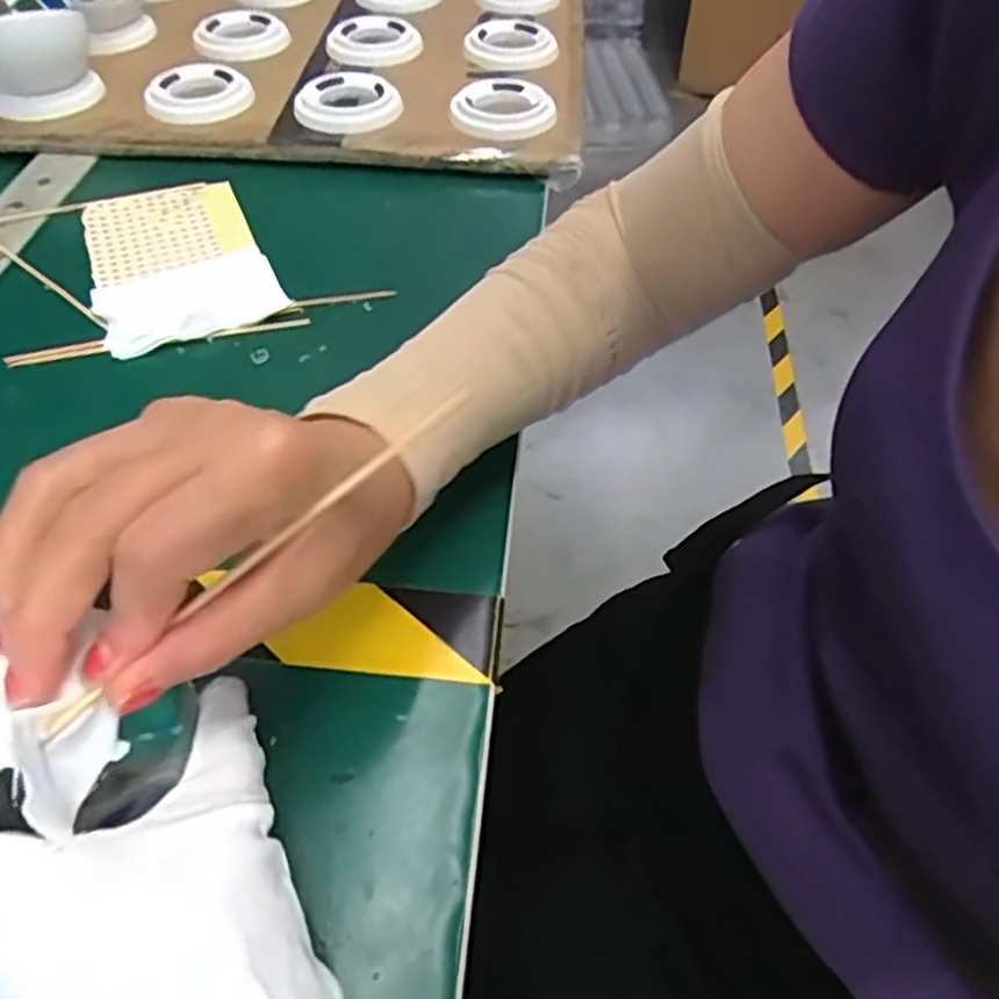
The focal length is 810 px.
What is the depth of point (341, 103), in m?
0.550
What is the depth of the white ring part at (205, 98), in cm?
56.2
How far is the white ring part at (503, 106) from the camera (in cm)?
55.2
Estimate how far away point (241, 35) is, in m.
0.621
